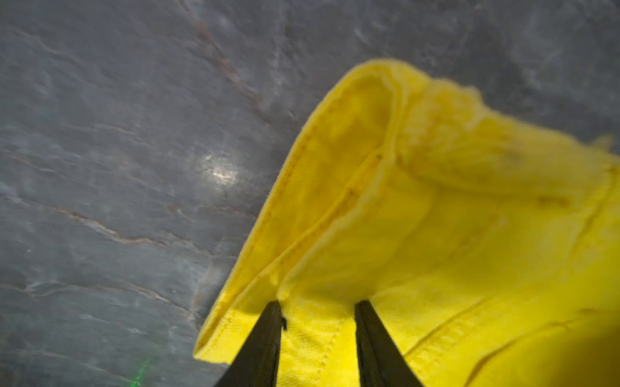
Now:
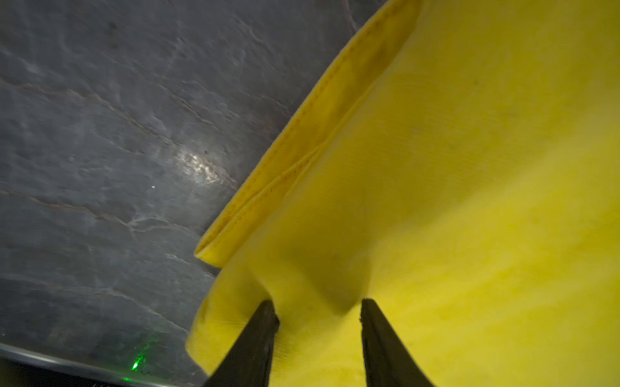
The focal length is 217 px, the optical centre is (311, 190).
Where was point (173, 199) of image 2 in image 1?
[56, 261]
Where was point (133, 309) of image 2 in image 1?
[75, 367]
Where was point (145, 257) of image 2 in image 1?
[60, 320]
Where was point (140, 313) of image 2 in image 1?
[83, 370]
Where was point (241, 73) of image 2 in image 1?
[56, 102]
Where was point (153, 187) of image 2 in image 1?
[29, 251]
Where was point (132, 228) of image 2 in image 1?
[31, 294]
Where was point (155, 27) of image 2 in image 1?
out of view
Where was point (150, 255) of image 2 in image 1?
[64, 318]
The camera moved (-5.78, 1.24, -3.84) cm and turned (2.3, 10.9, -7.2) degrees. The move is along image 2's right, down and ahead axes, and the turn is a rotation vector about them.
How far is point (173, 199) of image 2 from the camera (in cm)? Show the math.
In image 1: (56, 261)
Lens distortion: small
Corrected for the turn = (56, 261) rotated by (-2.3, -10.9, 7.2) degrees = (-89, 249)
Disparity in x = -89 - 173 = -262 px
Pixels from centre = -89 - 311 = -400 px
Depth = (focal length * move right - pixels from centre * move ahead) / disparity = (217 * (-5.78) - (-400) * (-3.84)) / (-262) = (-1254.26 - 1536) / (-262) = -2790.26 / (-262) = 10.6 cm
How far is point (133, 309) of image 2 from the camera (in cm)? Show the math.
In image 1: (75, 367)
Lens distortion: small, but non-square pixels can throw off triangulation
Estimated depth: about 12.8 cm
